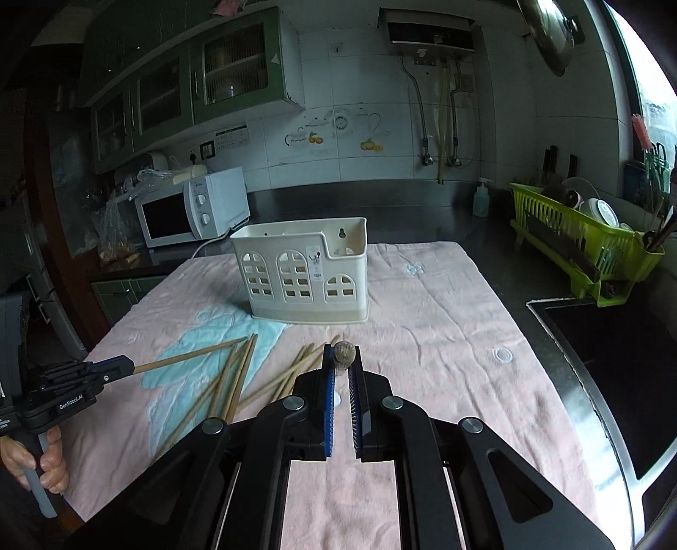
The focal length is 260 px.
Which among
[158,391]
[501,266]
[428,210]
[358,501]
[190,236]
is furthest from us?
[428,210]

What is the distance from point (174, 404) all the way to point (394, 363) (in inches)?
11.42

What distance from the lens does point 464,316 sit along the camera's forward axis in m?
0.364

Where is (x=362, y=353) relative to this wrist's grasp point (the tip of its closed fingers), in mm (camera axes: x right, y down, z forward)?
(31, 47, 200)

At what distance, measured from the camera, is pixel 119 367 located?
0.179 metres

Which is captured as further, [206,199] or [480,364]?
[206,199]

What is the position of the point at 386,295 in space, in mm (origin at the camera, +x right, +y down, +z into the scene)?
(83, 13, 440)

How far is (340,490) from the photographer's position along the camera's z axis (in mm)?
178

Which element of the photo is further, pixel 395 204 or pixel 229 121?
pixel 395 204

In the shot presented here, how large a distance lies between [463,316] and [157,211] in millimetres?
1120

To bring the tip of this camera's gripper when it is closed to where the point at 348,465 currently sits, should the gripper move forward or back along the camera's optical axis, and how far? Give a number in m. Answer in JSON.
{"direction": "forward", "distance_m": 0.071}

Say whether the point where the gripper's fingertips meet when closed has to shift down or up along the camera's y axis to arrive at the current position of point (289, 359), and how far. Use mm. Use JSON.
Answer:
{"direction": "down", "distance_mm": 57}

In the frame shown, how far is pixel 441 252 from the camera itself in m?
0.570

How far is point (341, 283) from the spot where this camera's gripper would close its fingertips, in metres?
0.231

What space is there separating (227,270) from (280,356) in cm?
35.4

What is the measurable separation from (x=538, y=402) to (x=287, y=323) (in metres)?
0.369

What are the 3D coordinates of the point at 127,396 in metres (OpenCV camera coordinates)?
(-0.306, 0.158, 0.264)

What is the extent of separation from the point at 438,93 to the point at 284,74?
66.1 centimetres

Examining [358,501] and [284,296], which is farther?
[284,296]

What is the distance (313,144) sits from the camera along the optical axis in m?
1.020

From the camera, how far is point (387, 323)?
0.376m

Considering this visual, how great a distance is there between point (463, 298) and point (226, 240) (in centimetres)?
79.5

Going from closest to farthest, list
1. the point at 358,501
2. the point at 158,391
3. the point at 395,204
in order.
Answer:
1. the point at 358,501
2. the point at 158,391
3. the point at 395,204

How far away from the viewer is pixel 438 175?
1.020m

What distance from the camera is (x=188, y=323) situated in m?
0.417

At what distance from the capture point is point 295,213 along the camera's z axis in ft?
3.688

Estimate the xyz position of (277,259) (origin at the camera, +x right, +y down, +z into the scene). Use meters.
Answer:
(-0.082, -0.040, 0.348)
